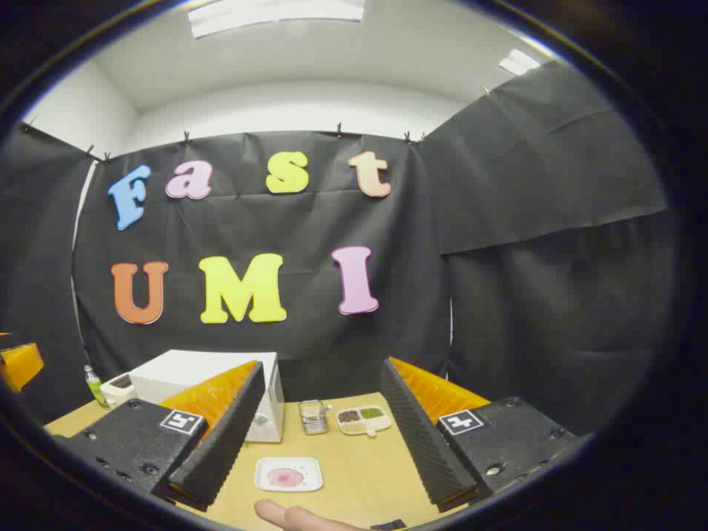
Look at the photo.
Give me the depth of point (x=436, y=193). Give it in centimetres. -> Somewhere near 103.3 centimetres.
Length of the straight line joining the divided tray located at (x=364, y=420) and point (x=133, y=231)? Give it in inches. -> Around 48.3 inches.
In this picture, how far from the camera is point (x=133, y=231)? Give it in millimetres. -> It's 672 millimetres away.
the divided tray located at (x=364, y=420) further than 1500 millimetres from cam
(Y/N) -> N
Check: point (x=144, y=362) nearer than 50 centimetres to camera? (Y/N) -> N
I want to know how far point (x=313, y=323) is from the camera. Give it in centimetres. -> Somewhere near 89.0 centimetres.
